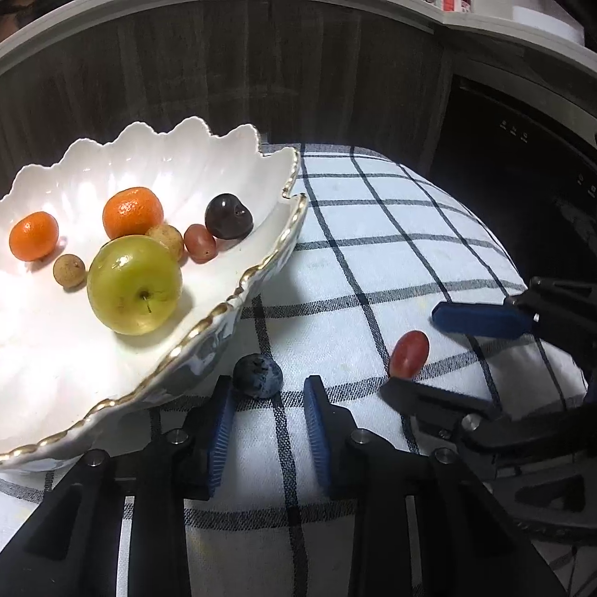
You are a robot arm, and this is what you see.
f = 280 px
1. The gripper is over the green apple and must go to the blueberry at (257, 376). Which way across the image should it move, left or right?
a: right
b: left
a
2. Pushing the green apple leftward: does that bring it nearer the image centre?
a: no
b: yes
a
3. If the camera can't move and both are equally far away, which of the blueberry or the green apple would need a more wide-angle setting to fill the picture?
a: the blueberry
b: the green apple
b
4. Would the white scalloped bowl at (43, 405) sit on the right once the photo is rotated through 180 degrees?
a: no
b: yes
b
